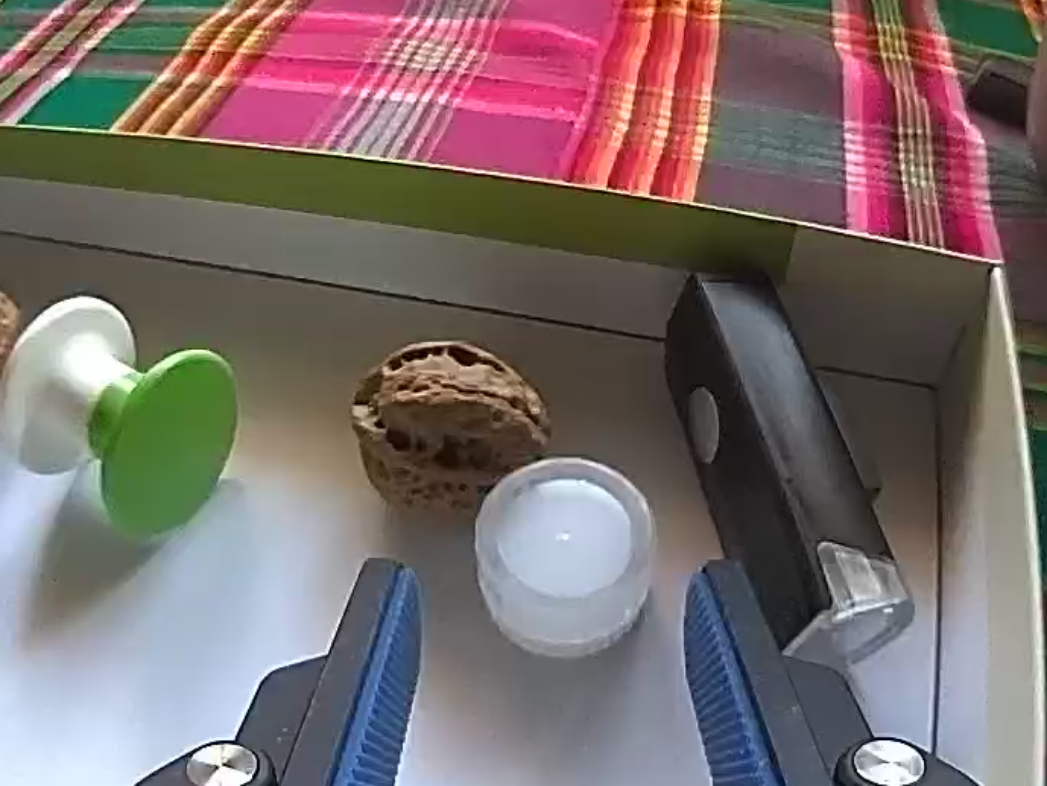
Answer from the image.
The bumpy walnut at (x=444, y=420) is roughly 0.028 meters across.
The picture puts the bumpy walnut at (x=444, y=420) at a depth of 0.140 meters.
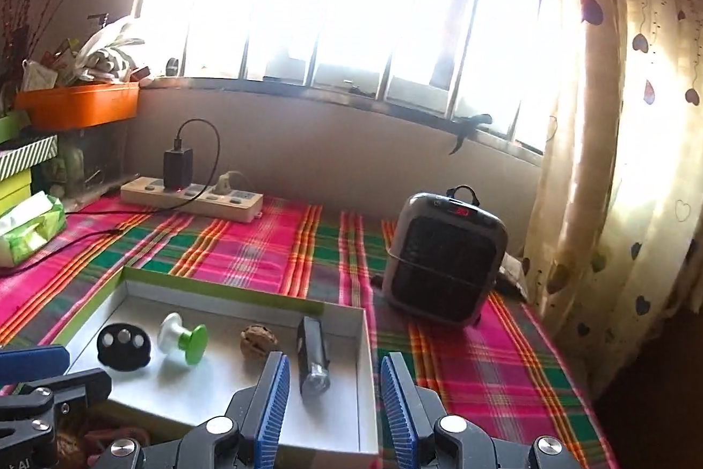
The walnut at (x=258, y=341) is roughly 0.029 meters across.
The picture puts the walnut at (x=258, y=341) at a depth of 0.250 meters.
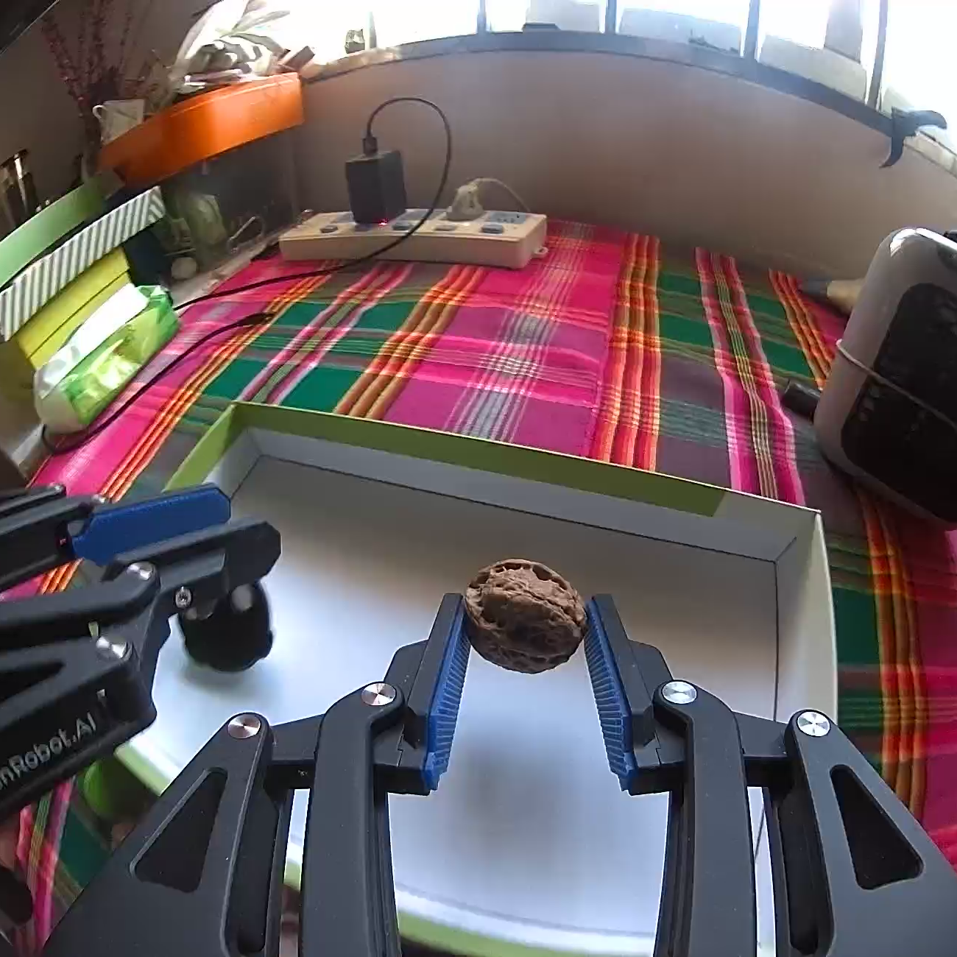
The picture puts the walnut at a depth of 0.103 meters.
